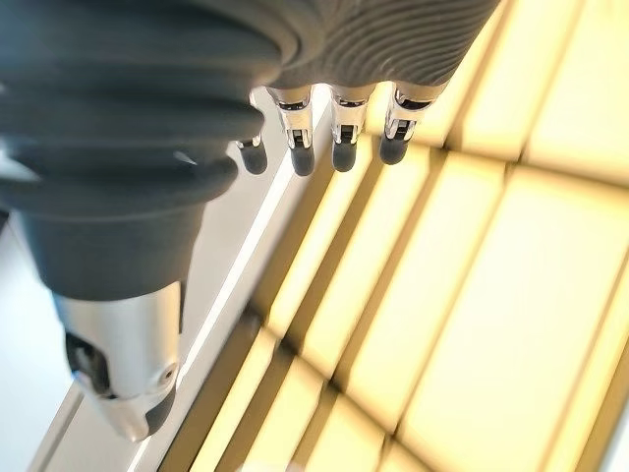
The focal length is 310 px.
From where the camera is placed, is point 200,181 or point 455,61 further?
point 455,61

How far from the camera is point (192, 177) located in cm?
6.0

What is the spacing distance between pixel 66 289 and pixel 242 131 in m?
0.048

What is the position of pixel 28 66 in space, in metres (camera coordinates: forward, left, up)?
(0.044, 0.039, 0.026)

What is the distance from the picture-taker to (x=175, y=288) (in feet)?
0.234

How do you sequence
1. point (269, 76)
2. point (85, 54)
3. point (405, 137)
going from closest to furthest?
point (85, 54) → point (269, 76) → point (405, 137)

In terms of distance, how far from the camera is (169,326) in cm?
7.5

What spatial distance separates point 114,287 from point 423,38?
0.093 meters

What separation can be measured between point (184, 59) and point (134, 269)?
40 mm

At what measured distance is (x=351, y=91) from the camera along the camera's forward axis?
0.125m

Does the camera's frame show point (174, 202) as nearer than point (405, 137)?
Yes

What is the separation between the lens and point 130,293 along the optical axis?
64mm

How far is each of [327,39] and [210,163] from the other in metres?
0.044

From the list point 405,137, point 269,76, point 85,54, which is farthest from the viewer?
point 405,137

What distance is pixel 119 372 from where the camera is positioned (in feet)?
0.235

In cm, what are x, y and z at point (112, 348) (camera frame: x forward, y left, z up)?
(6.9, 4.1, -2.2)

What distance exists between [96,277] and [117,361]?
0.022m

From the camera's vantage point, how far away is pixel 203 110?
0.057m

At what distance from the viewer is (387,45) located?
0.081 metres

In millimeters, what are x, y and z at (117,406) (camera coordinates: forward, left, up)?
(76, 44, -38)

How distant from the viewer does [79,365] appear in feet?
0.233

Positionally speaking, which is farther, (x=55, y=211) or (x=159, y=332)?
(x=159, y=332)
